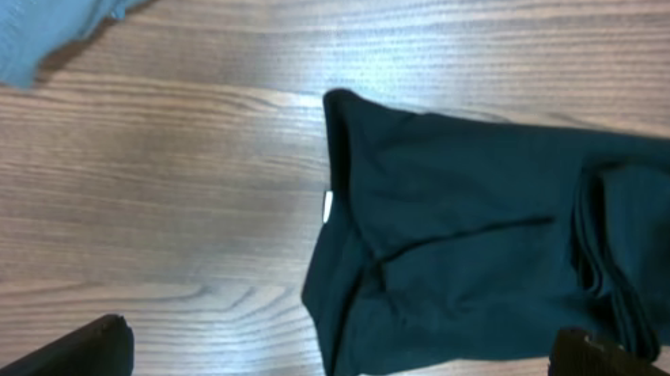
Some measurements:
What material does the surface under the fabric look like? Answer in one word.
Wood

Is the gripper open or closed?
The gripper is open.

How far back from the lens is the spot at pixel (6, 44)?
~9.9 inches.

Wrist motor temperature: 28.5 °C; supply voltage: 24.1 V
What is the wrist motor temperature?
The wrist motor temperature is 28.5 °C.

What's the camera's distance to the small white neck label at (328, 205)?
~14.2 inches.

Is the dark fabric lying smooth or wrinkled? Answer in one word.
Wrinkled

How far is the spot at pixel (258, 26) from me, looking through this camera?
~13.1 inches.

